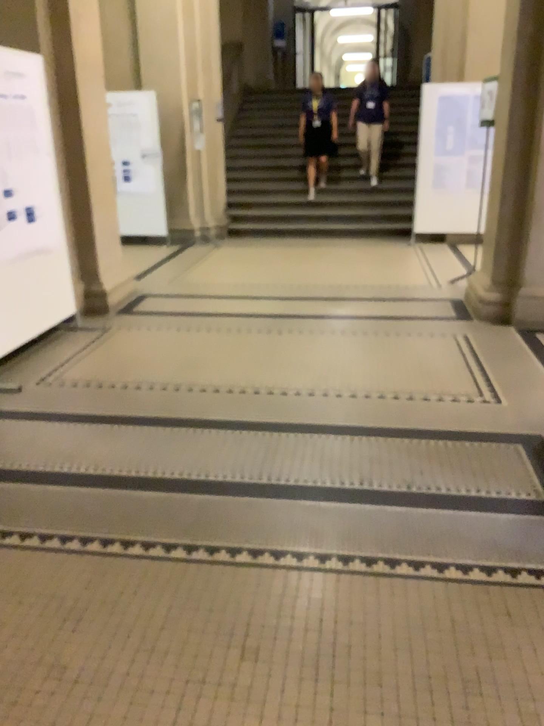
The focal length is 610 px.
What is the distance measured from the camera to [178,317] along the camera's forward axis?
16.3 feet

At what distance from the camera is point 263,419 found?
3.23 metres

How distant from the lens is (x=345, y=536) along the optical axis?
7.45 ft

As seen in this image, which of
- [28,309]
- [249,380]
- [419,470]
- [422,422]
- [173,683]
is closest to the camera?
[173,683]

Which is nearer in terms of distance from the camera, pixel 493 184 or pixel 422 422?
pixel 422 422

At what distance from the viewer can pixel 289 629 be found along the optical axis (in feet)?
6.06

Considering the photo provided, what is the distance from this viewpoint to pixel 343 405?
3.37 m

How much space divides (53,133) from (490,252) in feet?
11.0

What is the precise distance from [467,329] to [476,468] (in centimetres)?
209

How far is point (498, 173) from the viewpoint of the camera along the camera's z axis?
4551 mm

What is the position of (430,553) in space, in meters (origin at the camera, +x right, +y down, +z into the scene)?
(0.57, 0.70, 2.17)

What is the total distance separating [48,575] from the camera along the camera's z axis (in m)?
2.10

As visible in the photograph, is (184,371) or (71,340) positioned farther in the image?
(71,340)

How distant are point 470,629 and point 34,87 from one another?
4023 millimetres

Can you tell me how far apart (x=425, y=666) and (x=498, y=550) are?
24.6 inches

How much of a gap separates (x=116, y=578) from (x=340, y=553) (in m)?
0.78

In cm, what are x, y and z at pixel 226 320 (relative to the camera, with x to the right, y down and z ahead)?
(-35, -28, 488)

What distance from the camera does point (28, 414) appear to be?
11.0ft

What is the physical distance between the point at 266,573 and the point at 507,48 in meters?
4.05

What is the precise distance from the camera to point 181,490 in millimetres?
2584

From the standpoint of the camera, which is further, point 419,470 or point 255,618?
point 419,470

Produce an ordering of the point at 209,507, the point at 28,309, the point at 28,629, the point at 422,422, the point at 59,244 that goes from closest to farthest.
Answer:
the point at 28,629 < the point at 209,507 < the point at 422,422 < the point at 28,309 < the point at 59,244

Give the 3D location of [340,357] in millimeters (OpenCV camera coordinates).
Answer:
(460, 15, 4074)
